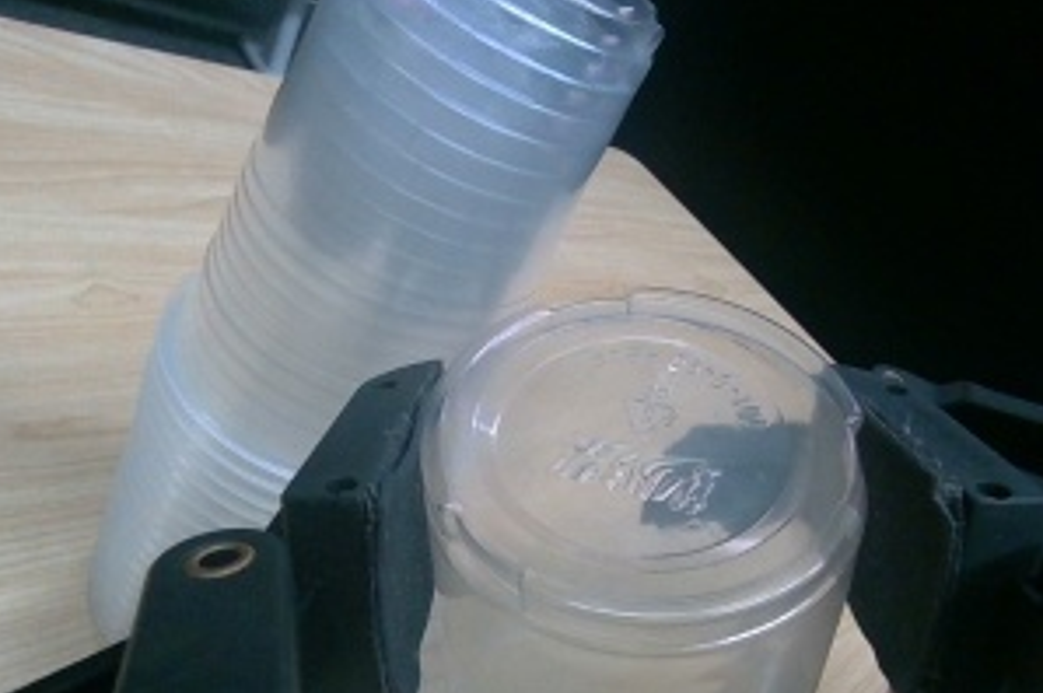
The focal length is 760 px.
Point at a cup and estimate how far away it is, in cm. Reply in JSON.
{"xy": [638, 460], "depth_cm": 9.4}
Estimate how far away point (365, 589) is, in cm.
7.6
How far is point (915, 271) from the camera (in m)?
0.99
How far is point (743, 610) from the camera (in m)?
0.08
